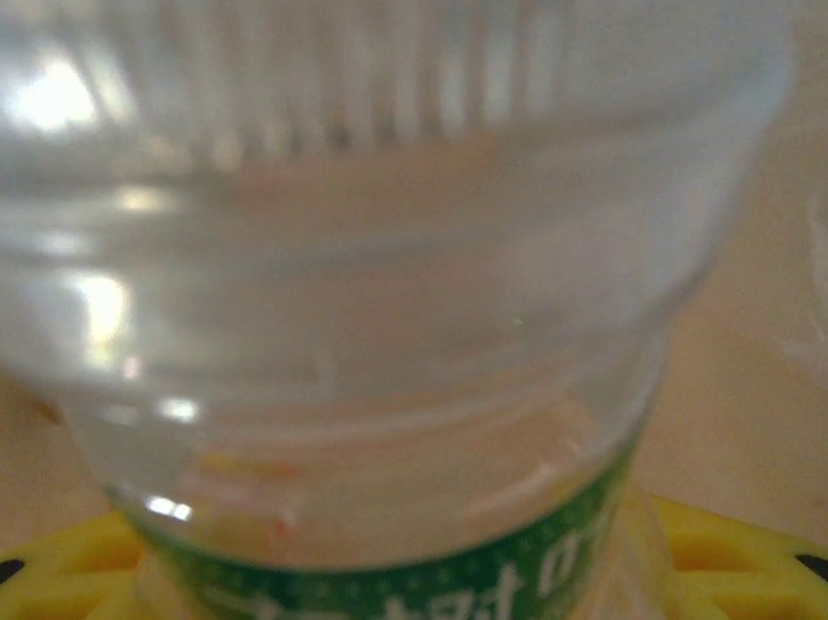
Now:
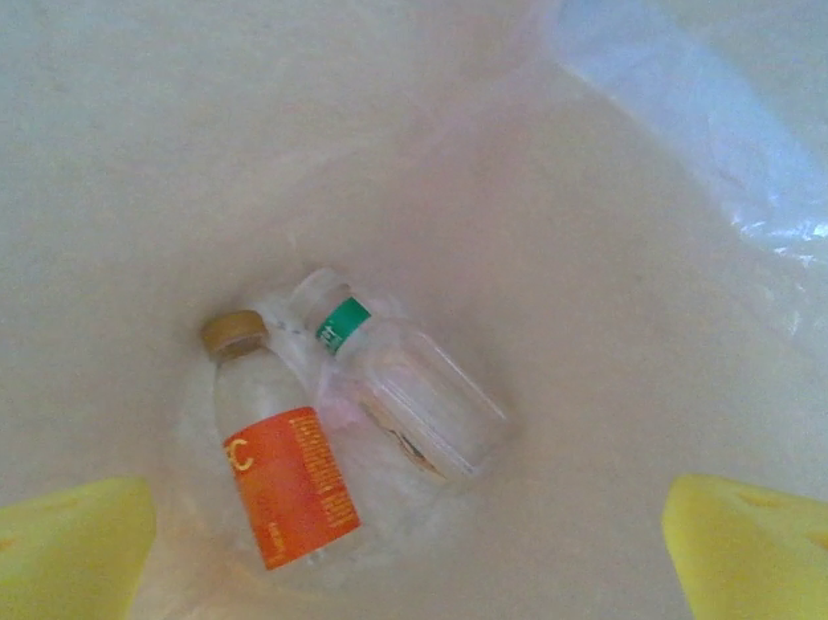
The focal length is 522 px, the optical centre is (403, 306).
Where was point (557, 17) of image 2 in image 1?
out of view
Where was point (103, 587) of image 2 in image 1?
on the gripper
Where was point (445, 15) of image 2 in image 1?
out of view
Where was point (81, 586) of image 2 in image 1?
on the gripper
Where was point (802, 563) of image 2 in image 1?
on the gripper
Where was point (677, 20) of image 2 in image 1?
out of view
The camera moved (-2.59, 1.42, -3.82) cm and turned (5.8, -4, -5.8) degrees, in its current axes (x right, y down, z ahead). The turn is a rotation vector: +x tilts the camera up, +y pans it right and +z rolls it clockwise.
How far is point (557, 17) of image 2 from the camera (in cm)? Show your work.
In image 1: out of view, so can't triangulate
Estimated depth ≈ 44.9 cm
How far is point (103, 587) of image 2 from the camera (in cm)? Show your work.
In image 1: it moves with the camera, so can't triangulate
Estimated depth ≈ 8.1 cm
